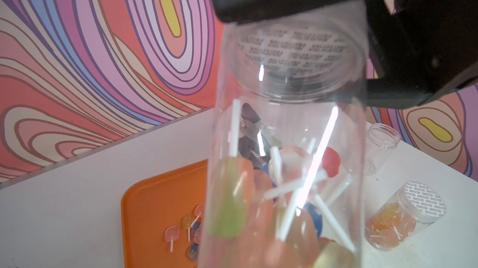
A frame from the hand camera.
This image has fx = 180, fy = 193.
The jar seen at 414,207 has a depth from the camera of 24.6cm.
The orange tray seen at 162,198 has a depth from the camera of 33.9cm.
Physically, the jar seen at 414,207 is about 12.7cm in length.
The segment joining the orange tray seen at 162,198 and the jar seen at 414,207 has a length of 40.0cm.
